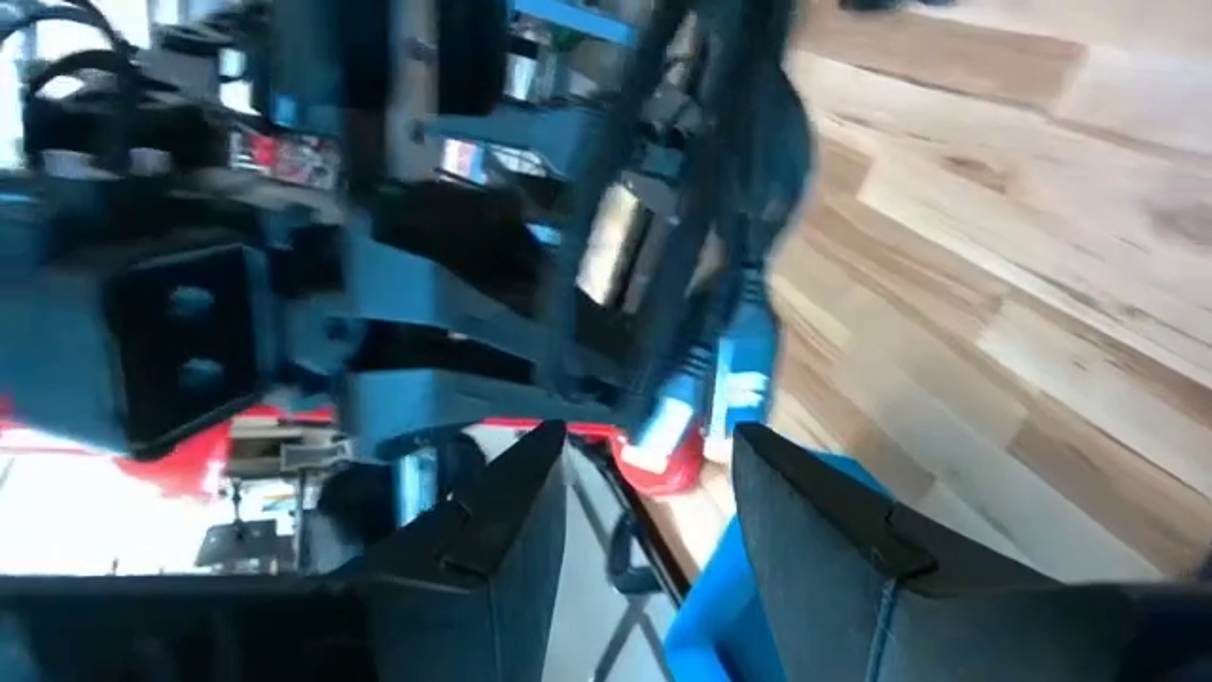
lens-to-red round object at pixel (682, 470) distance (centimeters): 63
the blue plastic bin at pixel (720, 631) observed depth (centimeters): 58
